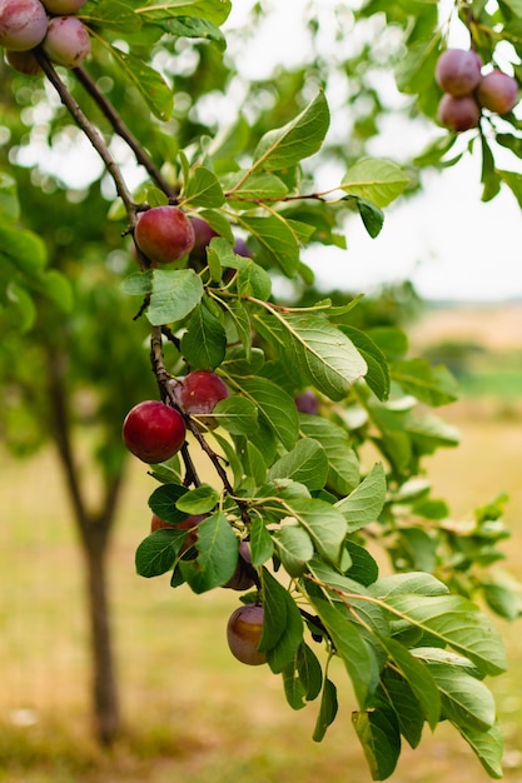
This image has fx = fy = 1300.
Is the cluster of plums at (471, 89) nearer the camera than the green leaf at (455, 627), or is it the reverse?
The green leaf.
Along the viewing direction, how far away is the point at (468, 579)? In cm, please.
143.7 centimeters.
Find the distance between the ripening plum at (153, 432) and the camera. In cm, please.
88.2 centimeters.
Please report the distance between the lens and the point at (450, 70). In cm, please.
115.1 centimeters.
Tell me the distance from the viewpoint to the point at (427, 626). In cm, please.
87.2 centimeters.
Tell me the distance from the viewpoint to the point at (194, 368). In cm, please.
94.3 centimeters.
Compute the norm of the vector from the green leaf at (455, 627) to the ripening plum at (153, 432). In cm, please.
24.3 centimeters.
Say how far the cluster of plums at (471, 89) is from the point at (450, 70). In cm, please.
2.6 centimeters.
